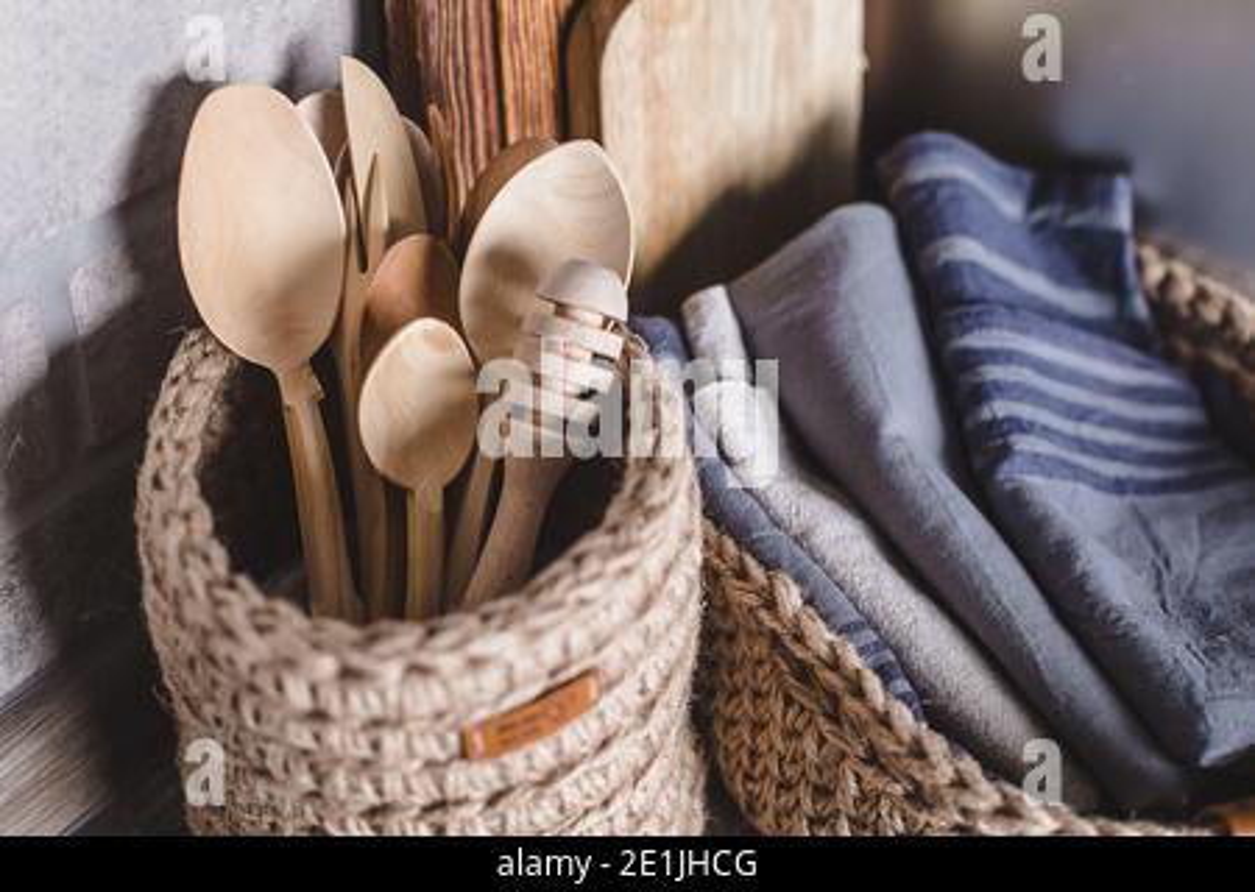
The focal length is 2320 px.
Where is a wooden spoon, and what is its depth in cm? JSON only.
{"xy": [274, 285], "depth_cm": 71.4}
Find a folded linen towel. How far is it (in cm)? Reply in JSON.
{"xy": [924, 475], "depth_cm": 78.5}
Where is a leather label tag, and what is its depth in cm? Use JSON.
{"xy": [534, 720], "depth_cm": 62.8}
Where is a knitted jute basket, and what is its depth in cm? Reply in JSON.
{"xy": [411, 678], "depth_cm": 60.5}
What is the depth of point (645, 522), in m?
0.645
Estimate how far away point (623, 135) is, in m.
0.849
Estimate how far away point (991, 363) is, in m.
0.831
